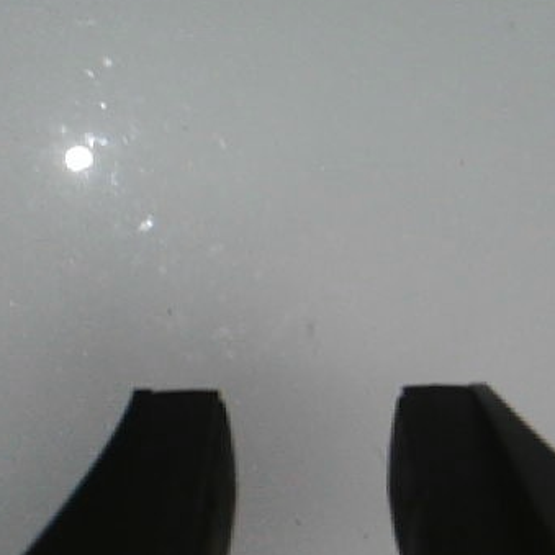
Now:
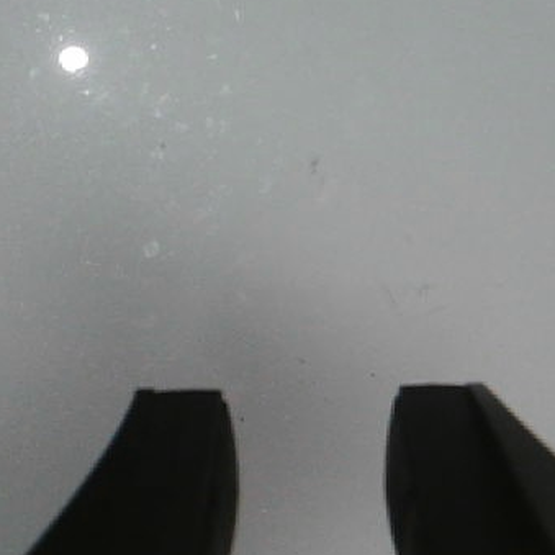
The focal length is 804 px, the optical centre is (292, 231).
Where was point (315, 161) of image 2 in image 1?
[311, 327]
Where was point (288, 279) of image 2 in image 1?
[286, 444]
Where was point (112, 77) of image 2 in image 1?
[123, 247]
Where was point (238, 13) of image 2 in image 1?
[241, 186]
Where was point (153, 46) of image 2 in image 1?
[162, 217]
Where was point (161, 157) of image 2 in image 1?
[167, 324]
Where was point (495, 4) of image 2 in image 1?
[476, 178]
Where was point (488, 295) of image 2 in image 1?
hidden
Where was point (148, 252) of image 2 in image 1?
hidden
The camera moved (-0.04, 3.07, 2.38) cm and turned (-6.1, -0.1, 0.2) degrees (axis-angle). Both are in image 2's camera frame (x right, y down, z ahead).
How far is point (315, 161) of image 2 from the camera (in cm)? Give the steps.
In image 1: (311, 327)
Lens distortion: small
Corrected for the turn = (311, 327) rotated by (6.1, 0.1, -0.2) degrees = (312, 241)
Disparity in y = 241 - 161 = 80 px
Pixels from centre = 241 - 231 = 10 px
Depth = (focal length · move down - pixels from centre · move ahead) / disparity = (804 · 3.07 - 10 · 2.38) / 80 = (2468.28 - 23.8) / 80 = 2444.48 / 80 = 30.6 cm
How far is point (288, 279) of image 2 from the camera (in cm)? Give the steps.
In image 1: (286, 444)
Lens distortion: small
Corrected for the turn = (286, 444) rotated by (6.1, 0.1, -0.2) degrees = (288, 355)
Disparity in y = 355 - 279 = 76 px
Pixels from centre = 355 - 231 = 124 px
Depth = (focal length · move down - pixels from centre · move ahead) / disparity = (804 · 3.07 - 124 · 2.38) / 76 = (2468.28 - 295.12) / 76 = 2173.16 / 76 = 28.6 cm
